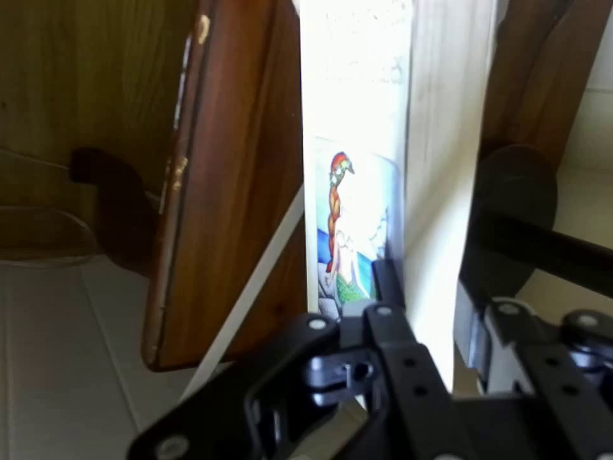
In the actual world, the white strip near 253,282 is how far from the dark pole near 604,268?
~0.232 m

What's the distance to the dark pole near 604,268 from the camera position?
~0.298 m

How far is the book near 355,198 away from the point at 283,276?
~0.158 m

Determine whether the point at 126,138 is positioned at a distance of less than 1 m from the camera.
yes

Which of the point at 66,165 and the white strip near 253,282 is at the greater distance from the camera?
the point at 66,165

